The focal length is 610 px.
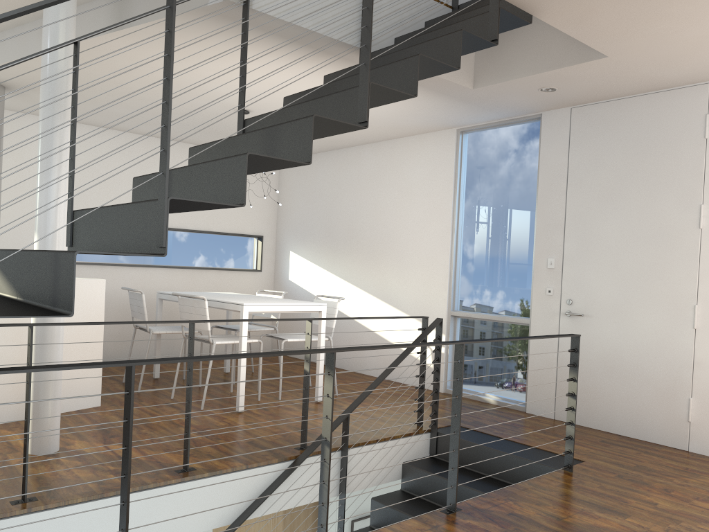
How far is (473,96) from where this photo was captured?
13.7 ft

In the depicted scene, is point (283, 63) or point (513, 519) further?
point (283, 63)

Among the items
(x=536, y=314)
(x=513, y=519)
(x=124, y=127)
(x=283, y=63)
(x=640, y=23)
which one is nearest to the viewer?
(x=513, y=519)

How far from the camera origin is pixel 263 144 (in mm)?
2276

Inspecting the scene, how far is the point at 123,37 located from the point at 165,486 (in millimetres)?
2383

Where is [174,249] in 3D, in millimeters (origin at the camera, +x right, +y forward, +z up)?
(-1857, 6342, 334)

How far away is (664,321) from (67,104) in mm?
3589

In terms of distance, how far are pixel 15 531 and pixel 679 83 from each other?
13.5 feet

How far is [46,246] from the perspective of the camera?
300cm

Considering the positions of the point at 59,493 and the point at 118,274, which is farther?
the point at 118,274

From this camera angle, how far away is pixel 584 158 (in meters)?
4.21

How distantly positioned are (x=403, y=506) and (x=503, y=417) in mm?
1186

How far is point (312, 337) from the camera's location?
4.75 m

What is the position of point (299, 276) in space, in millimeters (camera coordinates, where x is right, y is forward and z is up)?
(-599, 6676, 58)

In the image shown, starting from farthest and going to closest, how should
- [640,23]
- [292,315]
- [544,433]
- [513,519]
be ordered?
[292,315] > [544,433] > [640,23] > [513,519]

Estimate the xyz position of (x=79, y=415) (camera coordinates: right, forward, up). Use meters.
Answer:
(-1.71, 3.82, -0.83)

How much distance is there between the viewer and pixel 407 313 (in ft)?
17.8

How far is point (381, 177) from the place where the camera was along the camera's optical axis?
5.74 meters

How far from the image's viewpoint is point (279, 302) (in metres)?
4.37

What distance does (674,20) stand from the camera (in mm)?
2818

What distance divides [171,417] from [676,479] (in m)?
2.89

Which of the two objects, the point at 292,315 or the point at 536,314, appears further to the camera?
the point at 292,315

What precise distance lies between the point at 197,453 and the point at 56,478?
681mm
